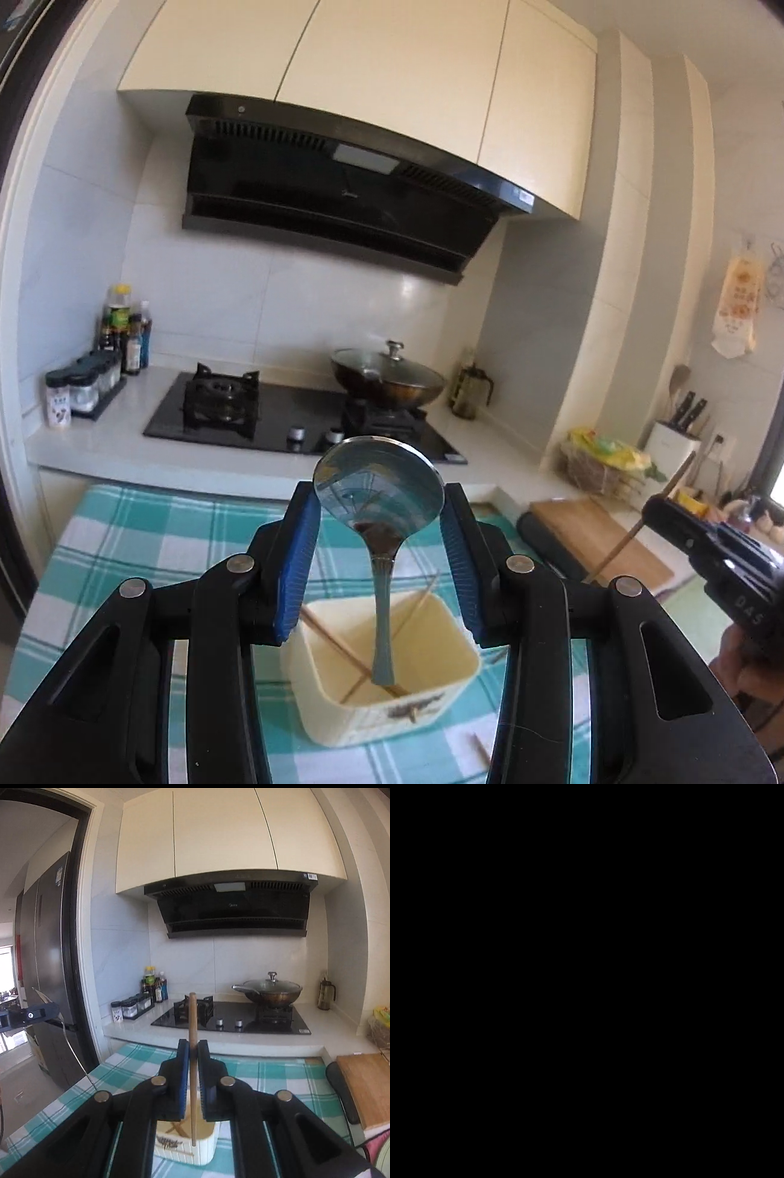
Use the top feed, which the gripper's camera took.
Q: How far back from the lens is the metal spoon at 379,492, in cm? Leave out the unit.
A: 12.3
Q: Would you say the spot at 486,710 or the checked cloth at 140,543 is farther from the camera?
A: checked cloth at 140,543
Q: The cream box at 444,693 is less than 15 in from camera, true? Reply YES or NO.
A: YES
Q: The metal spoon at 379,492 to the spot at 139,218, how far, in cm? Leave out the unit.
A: 117.2
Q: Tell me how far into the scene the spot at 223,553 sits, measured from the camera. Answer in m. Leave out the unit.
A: 0.484
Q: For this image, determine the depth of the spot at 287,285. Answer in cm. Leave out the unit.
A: 108.0
